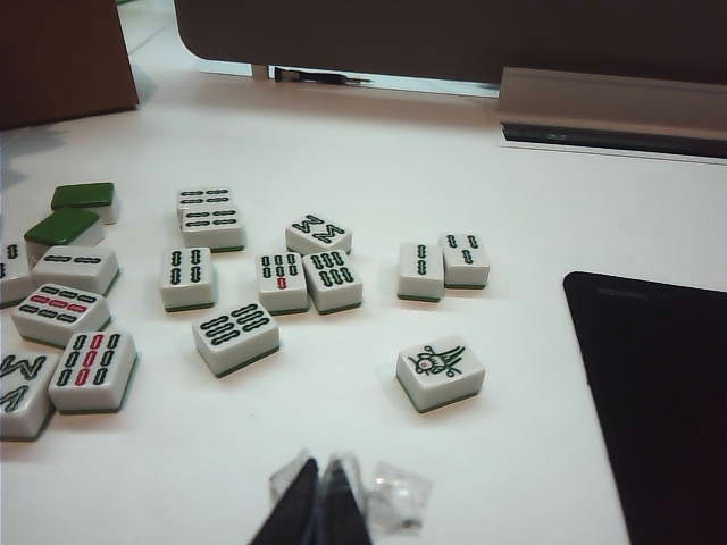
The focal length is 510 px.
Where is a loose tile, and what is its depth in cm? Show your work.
Position in the image: (236, 337)
Edges: (200, 354), (274, 320)
Size in pixels = √((274 − 200)² + (354 − 320)²) = 81 px
True size ≈ 4.7 cm
Distance = focal length × true size / size in pixels = 510 × 4.7 / 81 = 29.6 cm
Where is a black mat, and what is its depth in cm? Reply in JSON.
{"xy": [669, 386], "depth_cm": 32.6}
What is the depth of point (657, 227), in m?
0.480
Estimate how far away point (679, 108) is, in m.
0.665
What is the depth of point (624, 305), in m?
0.384
